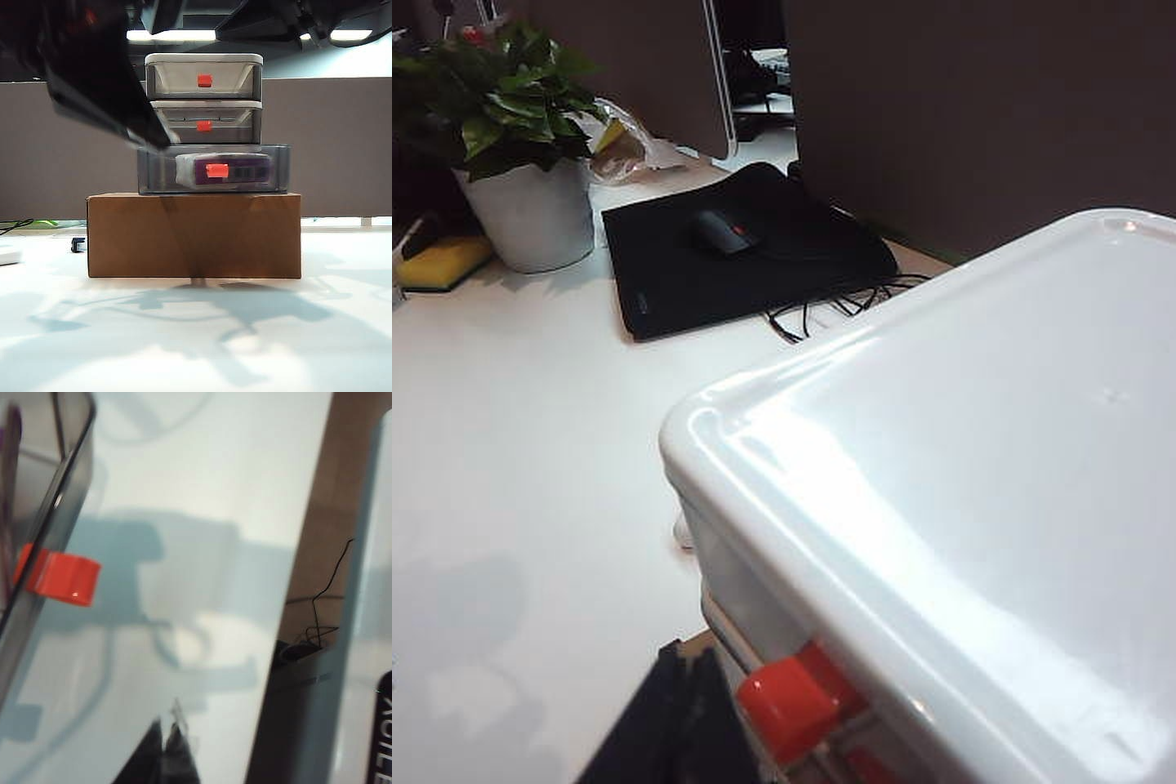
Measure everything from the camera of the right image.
the drawer at x=1014, y=492 ahead of fingertips along the approach axis (cm) = 4.8
gripper lateral delta to the drawer at x=1014, y=492 (cm) = right: 5.5
